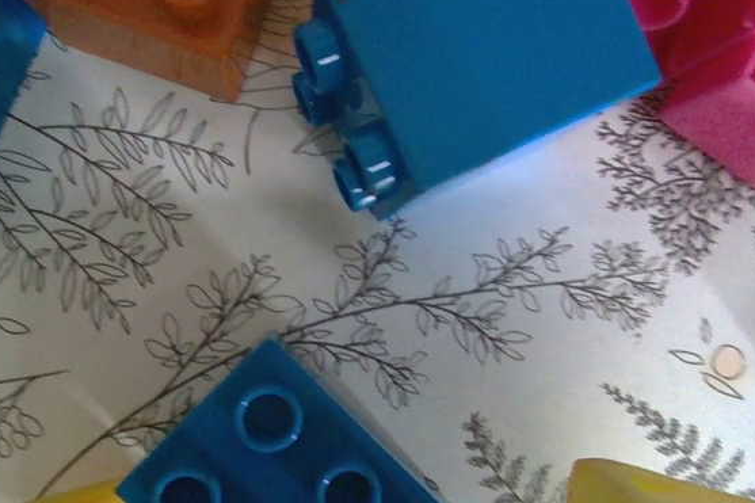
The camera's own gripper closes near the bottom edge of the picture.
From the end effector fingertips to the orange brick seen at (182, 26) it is 80 mm.
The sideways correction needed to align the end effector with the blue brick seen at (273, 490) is 14 mm left.
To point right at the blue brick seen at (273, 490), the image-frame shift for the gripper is up.
